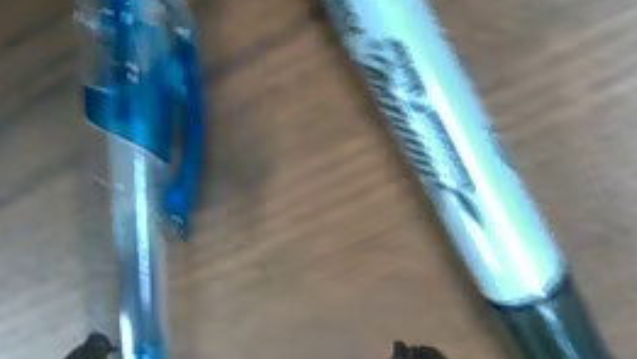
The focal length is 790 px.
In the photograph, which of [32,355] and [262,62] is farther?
[32,355]

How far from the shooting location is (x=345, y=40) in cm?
10.0

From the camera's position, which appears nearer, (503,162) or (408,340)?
(503,162)

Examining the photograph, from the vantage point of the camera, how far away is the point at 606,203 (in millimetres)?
121

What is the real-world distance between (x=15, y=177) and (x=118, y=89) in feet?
0.103

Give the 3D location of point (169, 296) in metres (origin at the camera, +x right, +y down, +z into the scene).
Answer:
(-0.025, 0.019, 0.135)

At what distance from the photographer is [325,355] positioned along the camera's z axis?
0.455 feet

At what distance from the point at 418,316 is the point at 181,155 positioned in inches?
1.87

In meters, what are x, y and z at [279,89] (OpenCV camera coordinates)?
(-0.006, -0.013, 0.114)

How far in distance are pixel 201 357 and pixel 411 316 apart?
37 mm

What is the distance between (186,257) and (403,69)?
5.2cm

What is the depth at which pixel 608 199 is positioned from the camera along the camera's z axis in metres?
0.120

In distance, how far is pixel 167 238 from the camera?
4.96 inches

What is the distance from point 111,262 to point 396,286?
1.85 inches

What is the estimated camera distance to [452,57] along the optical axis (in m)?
0.101

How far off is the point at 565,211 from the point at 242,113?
0.164ft

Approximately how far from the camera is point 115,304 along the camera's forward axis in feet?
0.446

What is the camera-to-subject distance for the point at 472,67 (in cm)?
11.1

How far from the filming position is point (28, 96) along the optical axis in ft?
0.383

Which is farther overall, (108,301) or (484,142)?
(108,301)

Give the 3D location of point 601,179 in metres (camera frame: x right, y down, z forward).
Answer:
(0.041, 0.000, 0.119)
